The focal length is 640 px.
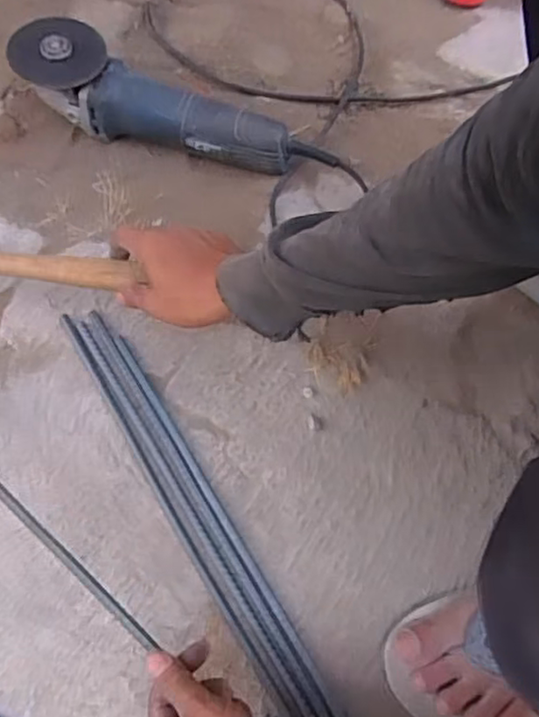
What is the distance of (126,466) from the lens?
1.933 ft

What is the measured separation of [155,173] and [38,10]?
297 mm

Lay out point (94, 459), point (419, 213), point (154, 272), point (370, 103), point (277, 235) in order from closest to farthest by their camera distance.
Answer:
point (419, 213)
point (277, 235)
point (154, 272)
point (94, 459)
point (370, 103)

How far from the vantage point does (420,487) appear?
0.581 meters

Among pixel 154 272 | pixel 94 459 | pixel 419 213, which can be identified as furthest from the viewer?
pixel 94 459

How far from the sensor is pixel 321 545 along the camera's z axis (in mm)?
564

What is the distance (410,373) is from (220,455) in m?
0.201

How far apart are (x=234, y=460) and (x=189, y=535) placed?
0.255 feet

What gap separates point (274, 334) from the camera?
0.505 m

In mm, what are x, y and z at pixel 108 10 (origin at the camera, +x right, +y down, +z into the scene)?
(-195, -423, 784)

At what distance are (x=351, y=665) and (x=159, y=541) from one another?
0.193 meters

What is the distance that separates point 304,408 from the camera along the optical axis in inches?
23.97

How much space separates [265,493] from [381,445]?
0.117m

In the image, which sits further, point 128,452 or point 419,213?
point 128,452

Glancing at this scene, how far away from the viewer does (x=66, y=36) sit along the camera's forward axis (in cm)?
65.0

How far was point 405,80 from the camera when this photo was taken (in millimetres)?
761

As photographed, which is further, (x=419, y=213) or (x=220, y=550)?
(x=220, y=550)

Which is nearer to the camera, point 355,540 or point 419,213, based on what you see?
point 419,213

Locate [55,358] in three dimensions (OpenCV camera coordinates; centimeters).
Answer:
(-20.8, 0.0, 62.8)

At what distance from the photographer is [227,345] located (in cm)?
62.9

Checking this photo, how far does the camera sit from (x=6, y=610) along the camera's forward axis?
1.795ft

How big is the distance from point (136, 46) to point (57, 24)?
12.5 cm

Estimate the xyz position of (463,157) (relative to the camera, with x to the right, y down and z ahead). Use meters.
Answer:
(0.111, -0.114, 0.360)
